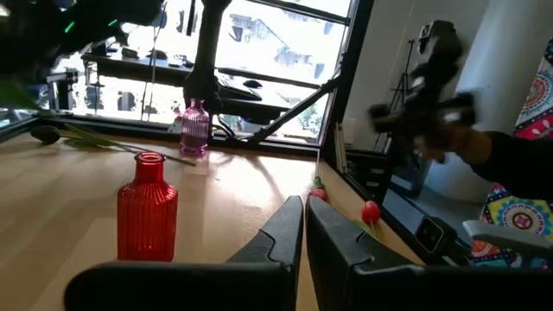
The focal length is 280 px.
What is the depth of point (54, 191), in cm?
41.1
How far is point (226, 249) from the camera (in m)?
0.363
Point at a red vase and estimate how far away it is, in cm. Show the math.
Pixel: (148, 207)
Opposite edges: (117, 206), (177, 206)
Apparent span = 177 − 117 = 60 px
True span ≈ 6.0 cm
Depth = focal length × true span / apparent span = 280 × 6.0 / 60 = 28.0 cm
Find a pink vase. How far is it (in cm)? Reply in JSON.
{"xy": [194, 128], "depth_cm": 64.2}
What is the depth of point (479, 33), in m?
2.874
